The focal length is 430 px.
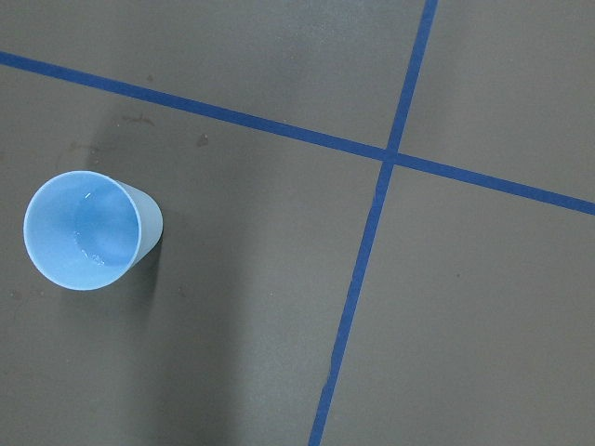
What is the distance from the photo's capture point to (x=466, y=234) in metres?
0.364

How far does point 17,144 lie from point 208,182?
16.1 centimetres

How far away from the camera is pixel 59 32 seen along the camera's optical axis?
0.347 meters

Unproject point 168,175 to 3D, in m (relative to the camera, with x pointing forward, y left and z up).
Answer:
(0.356, 0.107, 0.038)

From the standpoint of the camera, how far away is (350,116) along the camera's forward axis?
1.167 ft

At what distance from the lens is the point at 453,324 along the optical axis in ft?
1.209

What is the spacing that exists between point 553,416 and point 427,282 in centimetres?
16.6

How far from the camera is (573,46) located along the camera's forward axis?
0.356m

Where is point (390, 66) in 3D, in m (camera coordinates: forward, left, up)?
(0.354, -0.077, 0.128)

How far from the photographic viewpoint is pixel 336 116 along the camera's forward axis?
35.5cm

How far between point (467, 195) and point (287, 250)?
158mm

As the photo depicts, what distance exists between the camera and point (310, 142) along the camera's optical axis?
356 millimetres

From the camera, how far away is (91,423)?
0.367 m

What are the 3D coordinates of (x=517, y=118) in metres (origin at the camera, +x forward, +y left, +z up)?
(0.359, -0.184, 0.086)

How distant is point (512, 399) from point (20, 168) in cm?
46.3

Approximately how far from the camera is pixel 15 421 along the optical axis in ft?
1.201

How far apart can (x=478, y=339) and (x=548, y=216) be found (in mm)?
121

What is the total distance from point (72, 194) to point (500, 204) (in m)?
0.339
